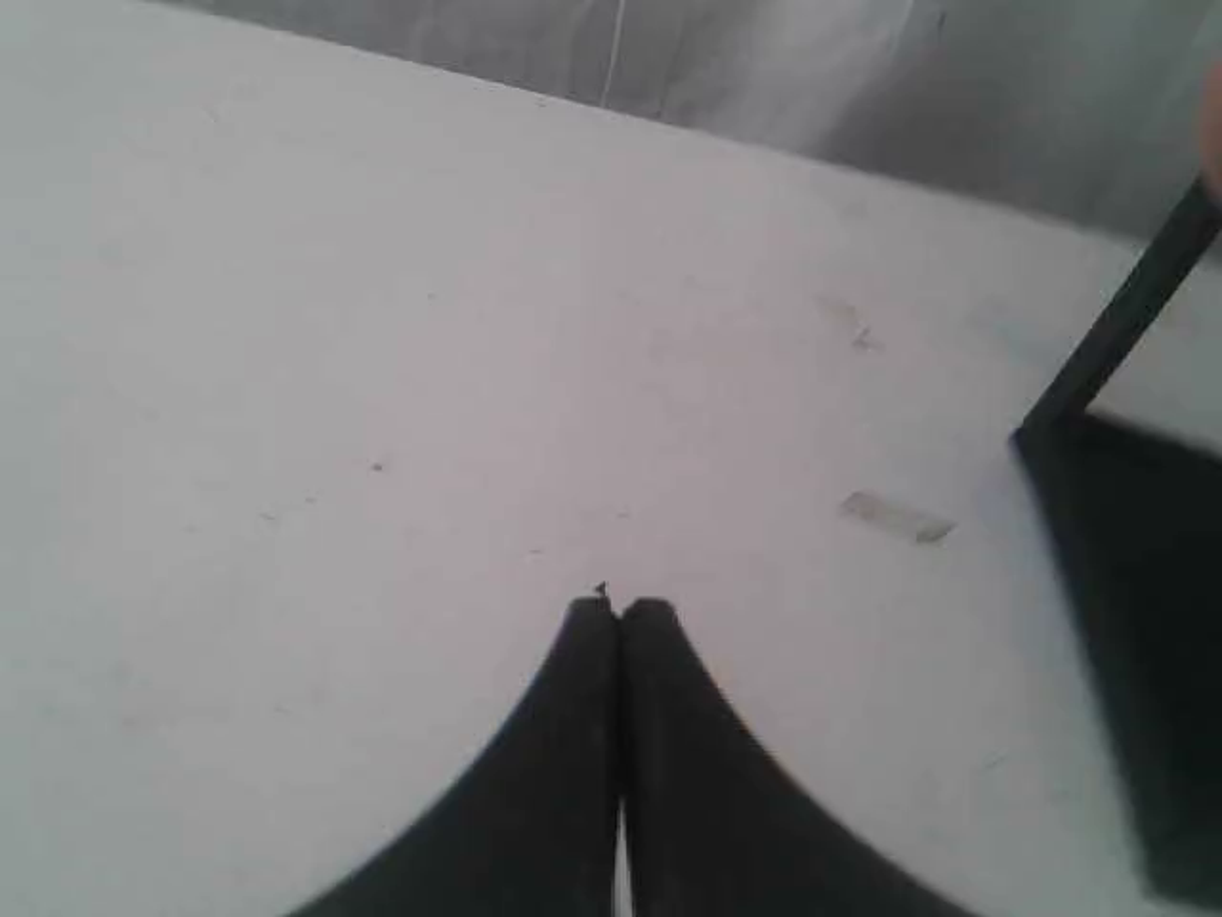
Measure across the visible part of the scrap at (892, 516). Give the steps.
Real size ≈ 4.7 cm
Endpoints: (845, 499), (945, 536)
Size in the image = √((945 − 845)² + (536 − 499)²) = 107 px
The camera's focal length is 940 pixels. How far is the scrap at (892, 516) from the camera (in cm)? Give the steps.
Depth = focal length × real size / size in the image = 940 × 4.7 / 107 = 41.3 cm
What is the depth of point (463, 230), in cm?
50.6
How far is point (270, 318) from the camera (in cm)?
39.4
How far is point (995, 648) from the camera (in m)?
0.372
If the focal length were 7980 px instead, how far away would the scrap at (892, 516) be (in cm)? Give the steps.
Depth = focal length × real size / size in the image = 7980 × 4.7 / 107 = 350.5 cm
